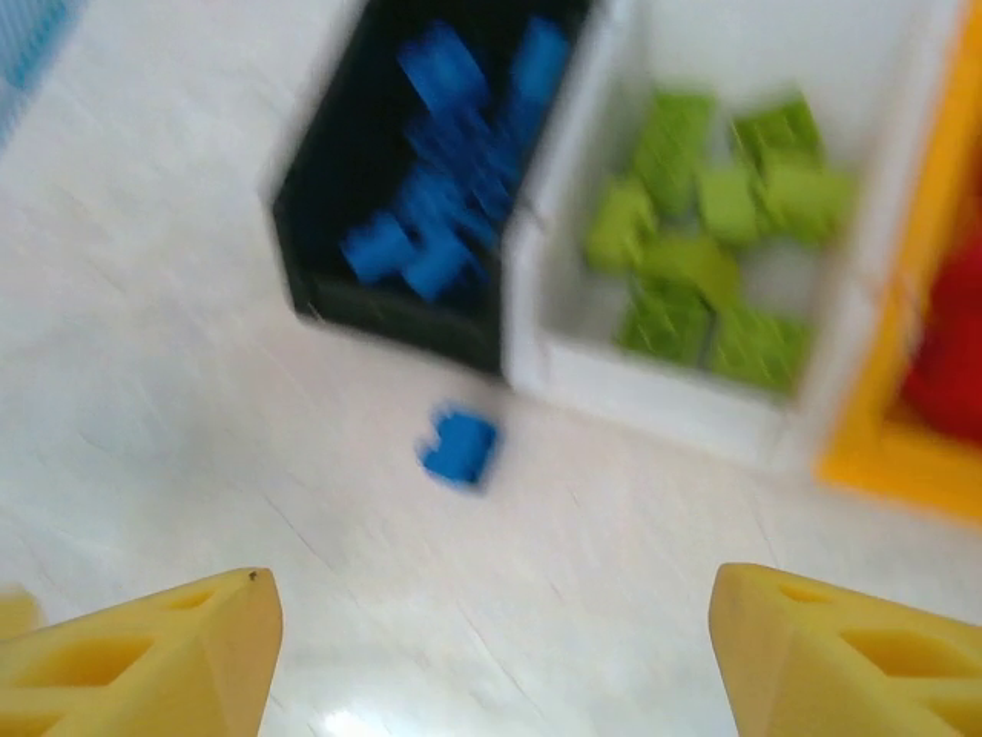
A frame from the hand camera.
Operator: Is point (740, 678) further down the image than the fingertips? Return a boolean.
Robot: True.
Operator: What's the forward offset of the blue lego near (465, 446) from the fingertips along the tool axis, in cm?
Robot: The forward offset of the blue lego near (465, 446) from the gripper's fingertips along the gripper's pointing direction is 15.0 cm.
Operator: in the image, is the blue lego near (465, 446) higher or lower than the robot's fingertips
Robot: In the image, the blue lego near (465, 446) appears higher than the robot's fingertips.
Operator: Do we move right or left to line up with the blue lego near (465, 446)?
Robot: To reach the blue lego near (465, 446), the hand has to go left.
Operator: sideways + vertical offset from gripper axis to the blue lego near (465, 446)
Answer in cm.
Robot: The alignment correction needed for the blue lego near (465, 446) in the gripper's own frame is 1.0 cm to the left and 7.1 cm down.
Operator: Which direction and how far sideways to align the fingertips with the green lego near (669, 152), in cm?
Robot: Lining my fingers up with the green lego near (669, 152) takes a sideways move of 8.4 cm to the right.
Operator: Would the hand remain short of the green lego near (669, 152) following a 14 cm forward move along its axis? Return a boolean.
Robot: true
